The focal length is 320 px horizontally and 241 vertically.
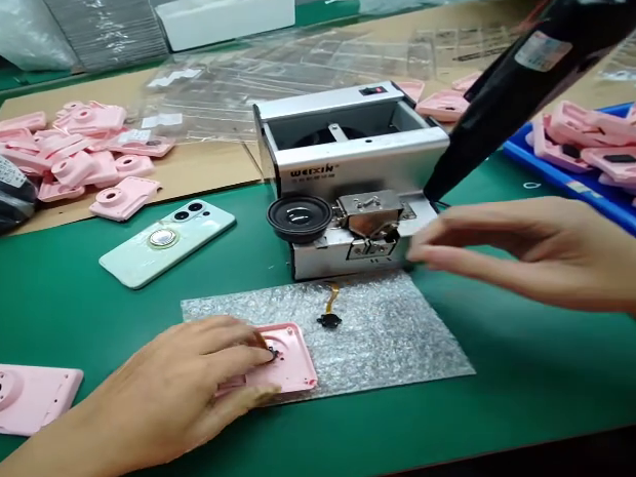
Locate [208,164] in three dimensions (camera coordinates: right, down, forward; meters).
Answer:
(-0.169, -0.152, 0.470)

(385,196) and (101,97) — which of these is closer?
(385,196)

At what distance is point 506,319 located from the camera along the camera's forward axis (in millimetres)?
333

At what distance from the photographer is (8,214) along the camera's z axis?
351 mm

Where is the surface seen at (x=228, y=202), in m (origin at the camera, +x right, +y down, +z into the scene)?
(-0.118, -0.063, 0.403)

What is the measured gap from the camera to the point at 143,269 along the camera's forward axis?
31.3 centimetres

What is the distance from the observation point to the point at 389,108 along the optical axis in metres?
0.312

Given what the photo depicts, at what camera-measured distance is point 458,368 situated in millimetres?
278

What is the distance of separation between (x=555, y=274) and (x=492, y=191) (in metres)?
0.328

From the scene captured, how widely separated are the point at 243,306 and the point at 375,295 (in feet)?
0.410

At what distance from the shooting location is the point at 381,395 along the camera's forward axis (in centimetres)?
26.2

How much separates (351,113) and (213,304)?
26.2 centimetres

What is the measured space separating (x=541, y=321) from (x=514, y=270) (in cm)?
17.7

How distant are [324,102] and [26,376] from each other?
0.417m

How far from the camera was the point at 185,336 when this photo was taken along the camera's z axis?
212 mm

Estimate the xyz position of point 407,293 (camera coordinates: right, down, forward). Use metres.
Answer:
(0.077, 0.067, 0.321)

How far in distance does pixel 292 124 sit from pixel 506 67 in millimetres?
148

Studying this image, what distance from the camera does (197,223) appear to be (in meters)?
0.364

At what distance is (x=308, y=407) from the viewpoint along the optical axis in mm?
241
